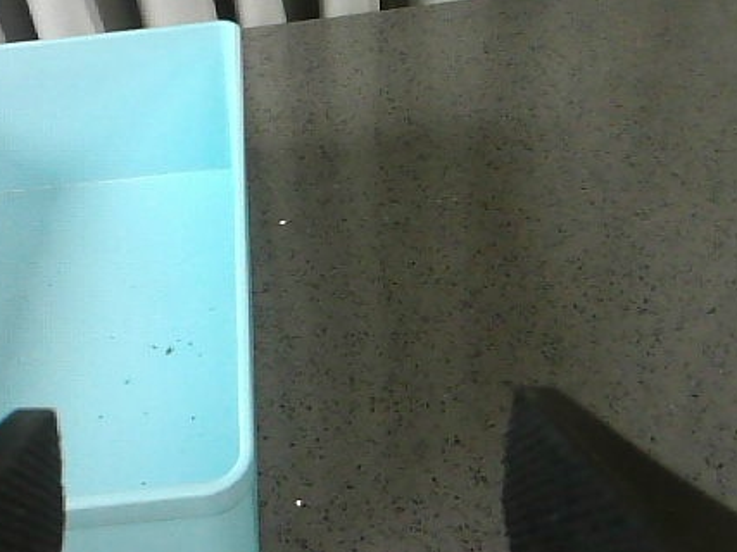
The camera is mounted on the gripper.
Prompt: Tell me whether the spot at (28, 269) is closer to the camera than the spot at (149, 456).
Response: No.

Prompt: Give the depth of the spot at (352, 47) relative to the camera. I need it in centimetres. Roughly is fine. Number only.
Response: 66

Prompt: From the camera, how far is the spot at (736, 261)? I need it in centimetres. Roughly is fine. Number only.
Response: 47

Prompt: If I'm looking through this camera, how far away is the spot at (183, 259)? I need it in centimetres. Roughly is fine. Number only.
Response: 48

